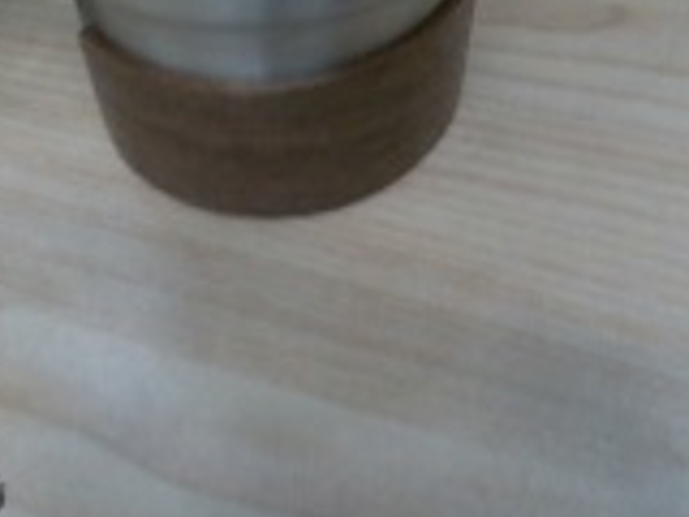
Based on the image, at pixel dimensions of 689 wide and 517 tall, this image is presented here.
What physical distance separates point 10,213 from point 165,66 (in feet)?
0.150

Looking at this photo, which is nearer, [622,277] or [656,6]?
[622,277]

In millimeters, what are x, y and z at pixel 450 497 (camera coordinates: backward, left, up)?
(-132, -15, -34)

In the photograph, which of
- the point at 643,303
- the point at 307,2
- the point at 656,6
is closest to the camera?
the point at 307,2

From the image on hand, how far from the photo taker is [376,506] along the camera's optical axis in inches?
5.17

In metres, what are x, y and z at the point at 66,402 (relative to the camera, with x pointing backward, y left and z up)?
(-0.140, 0.043, -0.022)

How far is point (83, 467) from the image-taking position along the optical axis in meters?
0.134

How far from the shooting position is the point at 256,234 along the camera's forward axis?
15.7 centimetres

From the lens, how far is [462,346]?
146 mm

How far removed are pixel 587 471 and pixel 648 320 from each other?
2.7cm

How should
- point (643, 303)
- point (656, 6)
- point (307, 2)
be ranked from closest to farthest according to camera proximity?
point (307, 2), point (643, 303), point (656, 6)

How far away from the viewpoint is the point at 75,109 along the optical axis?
17.3 centimetres

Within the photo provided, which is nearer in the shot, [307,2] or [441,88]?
[307,2]

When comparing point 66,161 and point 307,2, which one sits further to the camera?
point 66,161

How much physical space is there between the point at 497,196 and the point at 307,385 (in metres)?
0.047

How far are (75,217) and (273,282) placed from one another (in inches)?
1.47

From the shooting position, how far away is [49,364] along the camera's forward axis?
0.471 feet

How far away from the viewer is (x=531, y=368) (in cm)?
14.3

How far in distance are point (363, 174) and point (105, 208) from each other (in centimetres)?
4.5

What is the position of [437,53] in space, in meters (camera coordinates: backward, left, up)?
(-0.144, -0.014, 0.031)

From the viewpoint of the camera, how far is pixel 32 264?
0.154 m

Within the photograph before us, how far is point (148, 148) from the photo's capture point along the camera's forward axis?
15.2 centimetres

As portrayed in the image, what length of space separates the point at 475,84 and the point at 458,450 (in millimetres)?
72
